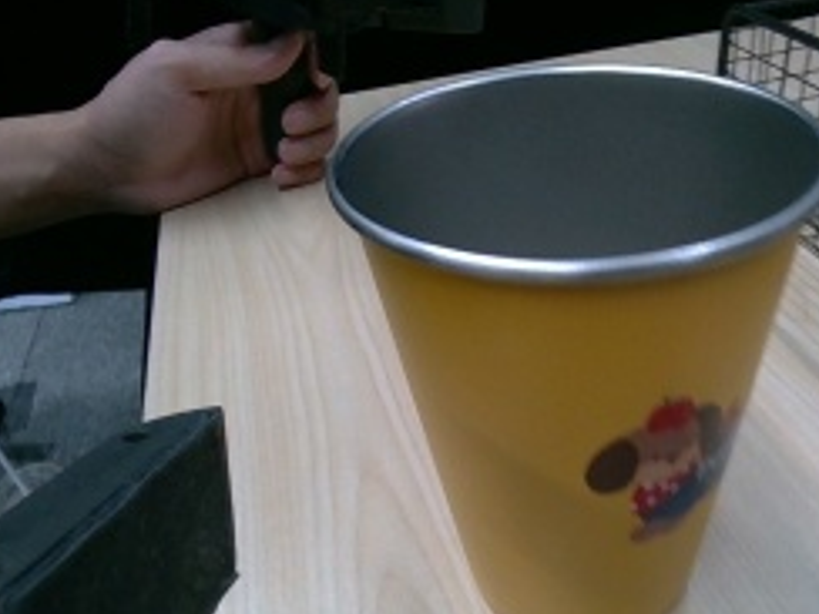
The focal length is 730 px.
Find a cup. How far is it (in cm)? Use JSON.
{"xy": [579, 364], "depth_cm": 10.7}
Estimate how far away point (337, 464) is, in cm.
22.7
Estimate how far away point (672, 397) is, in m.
0.116
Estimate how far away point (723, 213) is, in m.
0.151
